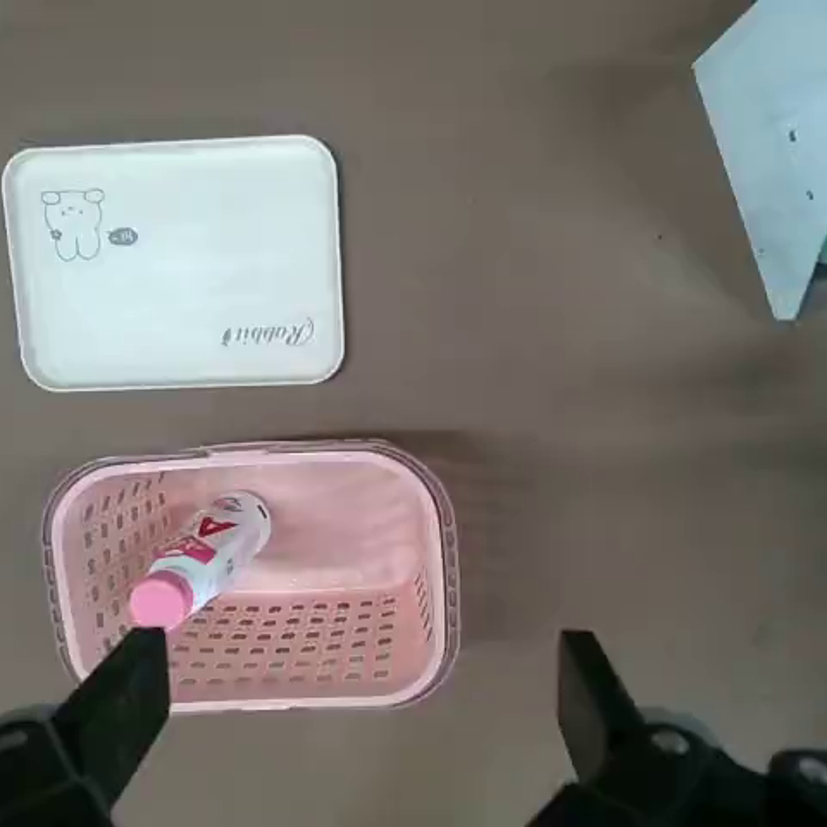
Q: how far are the fingertips from the basket at pixel [431, 516], in centimetres? Format: JSON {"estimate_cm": 31}
